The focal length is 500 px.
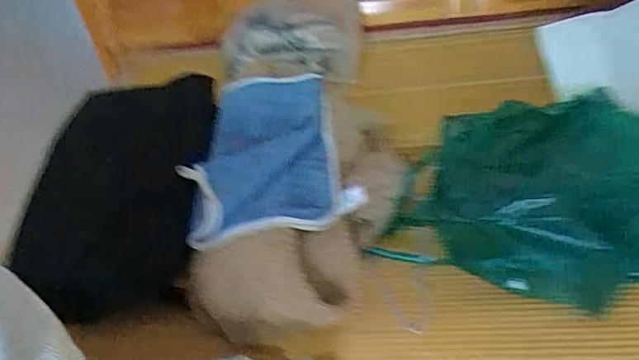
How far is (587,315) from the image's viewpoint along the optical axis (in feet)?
1.94

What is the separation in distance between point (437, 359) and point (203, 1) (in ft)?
3.01

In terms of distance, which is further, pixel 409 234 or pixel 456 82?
pixel 456 82

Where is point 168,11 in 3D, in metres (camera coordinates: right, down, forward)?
(-0.356, -0.399, 1.192)

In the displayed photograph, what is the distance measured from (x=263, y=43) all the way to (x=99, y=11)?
20.79 inches

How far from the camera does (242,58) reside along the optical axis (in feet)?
3.29

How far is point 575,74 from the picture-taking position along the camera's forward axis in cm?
93.6

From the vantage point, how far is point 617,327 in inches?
22.85

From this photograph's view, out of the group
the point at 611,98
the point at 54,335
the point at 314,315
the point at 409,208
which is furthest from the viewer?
the point at 611,98

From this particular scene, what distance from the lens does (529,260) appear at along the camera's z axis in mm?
608

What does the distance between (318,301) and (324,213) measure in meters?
0.12

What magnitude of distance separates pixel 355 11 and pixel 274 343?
2.540 feet

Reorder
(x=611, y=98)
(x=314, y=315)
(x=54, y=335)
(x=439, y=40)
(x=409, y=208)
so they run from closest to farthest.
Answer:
(x=54, y=335) → (x=314, y=315) → (x=409, y=208) → (x=611, y=98) → (x=439, y=40)

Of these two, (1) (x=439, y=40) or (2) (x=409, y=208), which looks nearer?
(2) (x=409, y=208)

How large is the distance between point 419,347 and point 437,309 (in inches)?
2.26

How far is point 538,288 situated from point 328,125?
348mm

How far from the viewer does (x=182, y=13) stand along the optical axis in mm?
1180

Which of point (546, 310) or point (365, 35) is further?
point (365, 35)

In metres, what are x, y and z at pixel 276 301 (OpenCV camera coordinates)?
(-0.047, 0.133, 0.553)

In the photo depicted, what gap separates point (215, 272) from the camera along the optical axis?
22.87 inches

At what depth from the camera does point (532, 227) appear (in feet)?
1.91

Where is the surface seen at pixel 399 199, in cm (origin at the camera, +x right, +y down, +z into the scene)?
(10.8, 2.6, 68.1)

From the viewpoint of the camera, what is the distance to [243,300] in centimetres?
56.4
